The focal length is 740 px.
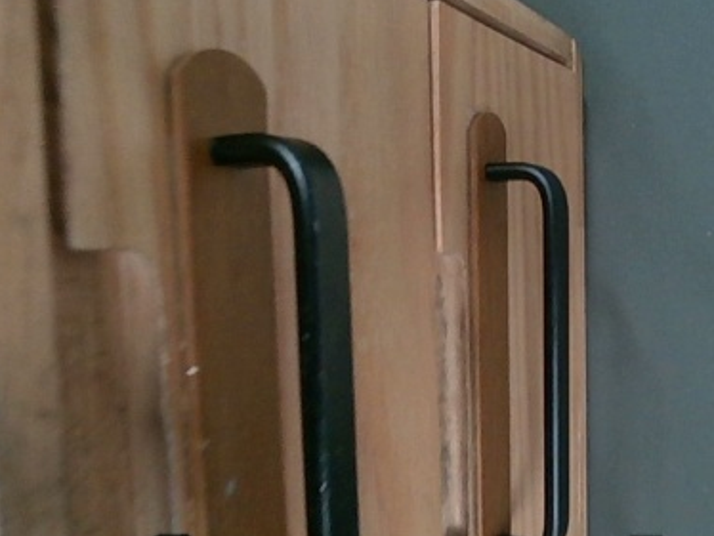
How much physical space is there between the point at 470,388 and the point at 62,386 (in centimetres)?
18.0

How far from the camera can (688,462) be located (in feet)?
1.250

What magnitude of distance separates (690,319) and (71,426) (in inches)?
12.78

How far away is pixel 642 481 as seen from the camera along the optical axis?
0.397 metres

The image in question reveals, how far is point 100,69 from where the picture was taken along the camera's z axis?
6.33 inches

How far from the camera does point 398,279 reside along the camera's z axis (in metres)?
0.253

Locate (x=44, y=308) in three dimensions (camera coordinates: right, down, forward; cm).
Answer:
(-6.0, 0.8, 15.1)

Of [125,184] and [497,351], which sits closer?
[125,184]

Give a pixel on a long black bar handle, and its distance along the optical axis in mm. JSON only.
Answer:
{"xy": [327, 411], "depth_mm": 165}

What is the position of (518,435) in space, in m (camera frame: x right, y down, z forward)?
(0.074, 0.077, 0.329)

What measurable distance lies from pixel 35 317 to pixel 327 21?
0.122 meters

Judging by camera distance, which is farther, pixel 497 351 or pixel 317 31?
pixel 497 351

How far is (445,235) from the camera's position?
280 mm

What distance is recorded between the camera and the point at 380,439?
9.61 inches

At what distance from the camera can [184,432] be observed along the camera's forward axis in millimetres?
176

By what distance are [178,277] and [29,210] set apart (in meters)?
0.037

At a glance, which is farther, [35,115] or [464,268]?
[464,268]

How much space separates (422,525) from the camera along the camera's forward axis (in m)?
0.264
